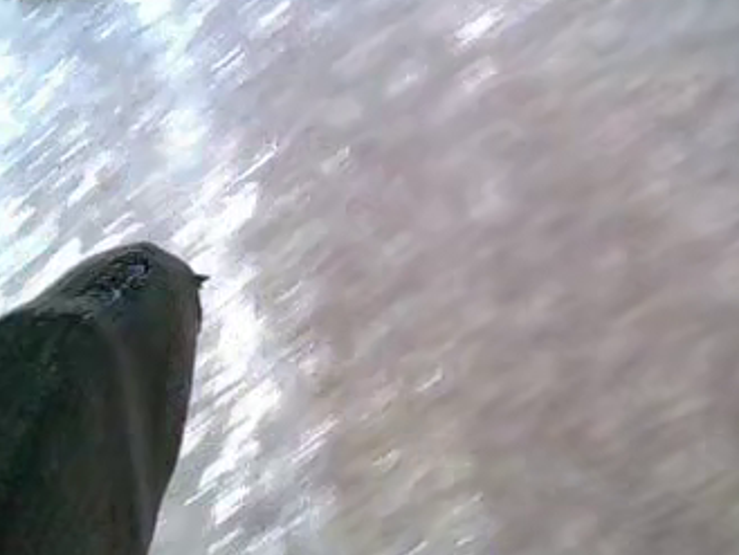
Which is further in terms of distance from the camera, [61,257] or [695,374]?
[61,257]

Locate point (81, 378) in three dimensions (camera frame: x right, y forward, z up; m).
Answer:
(-0.023, 0.075, -0.008)

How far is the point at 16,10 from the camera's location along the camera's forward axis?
0.20 metres

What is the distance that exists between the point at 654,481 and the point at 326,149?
0.08 metres

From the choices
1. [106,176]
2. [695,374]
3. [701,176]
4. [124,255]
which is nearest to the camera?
[124,255]

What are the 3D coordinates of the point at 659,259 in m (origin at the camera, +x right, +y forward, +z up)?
(0.045, 0.135, 0.003)

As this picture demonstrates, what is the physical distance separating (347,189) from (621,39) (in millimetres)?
61

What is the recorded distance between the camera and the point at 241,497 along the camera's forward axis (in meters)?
0.12

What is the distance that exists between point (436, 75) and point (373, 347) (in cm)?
5.9

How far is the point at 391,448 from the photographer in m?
0.12

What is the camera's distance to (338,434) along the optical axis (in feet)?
0.41

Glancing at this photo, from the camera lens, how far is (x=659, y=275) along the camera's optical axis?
13.3cm

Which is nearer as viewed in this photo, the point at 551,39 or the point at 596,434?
the point at 596,434

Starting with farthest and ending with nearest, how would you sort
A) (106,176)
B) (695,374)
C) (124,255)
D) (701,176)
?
(106,176) > (701,176) > (695,374) > (124,255)

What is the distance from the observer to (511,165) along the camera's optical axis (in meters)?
0.15

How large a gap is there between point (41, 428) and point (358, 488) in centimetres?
6.0

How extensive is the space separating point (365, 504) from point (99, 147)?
0.09m

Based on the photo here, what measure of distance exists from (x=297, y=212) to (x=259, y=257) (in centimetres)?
1.0

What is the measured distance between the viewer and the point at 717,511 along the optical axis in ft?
0.36

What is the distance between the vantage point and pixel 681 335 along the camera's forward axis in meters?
0.13

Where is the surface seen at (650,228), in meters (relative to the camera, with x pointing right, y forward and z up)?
(0.044, 0.139, 0.008)

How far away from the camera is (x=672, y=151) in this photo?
5.80 inches

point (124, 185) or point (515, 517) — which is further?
point (124, 185)
